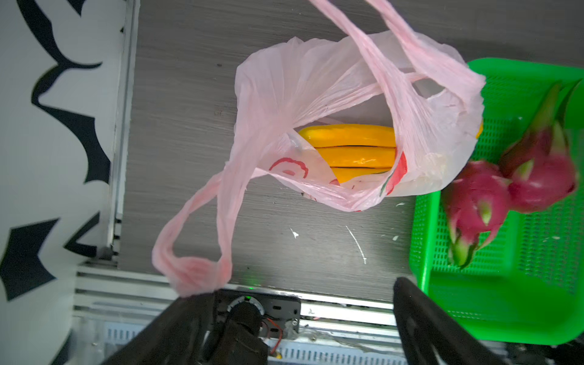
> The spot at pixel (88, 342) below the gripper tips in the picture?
yep
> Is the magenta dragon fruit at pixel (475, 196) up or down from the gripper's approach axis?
down
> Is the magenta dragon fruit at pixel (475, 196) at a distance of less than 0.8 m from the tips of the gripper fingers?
yep
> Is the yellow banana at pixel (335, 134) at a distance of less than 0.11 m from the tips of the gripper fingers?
nope
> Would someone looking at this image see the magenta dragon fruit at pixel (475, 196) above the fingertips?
yep
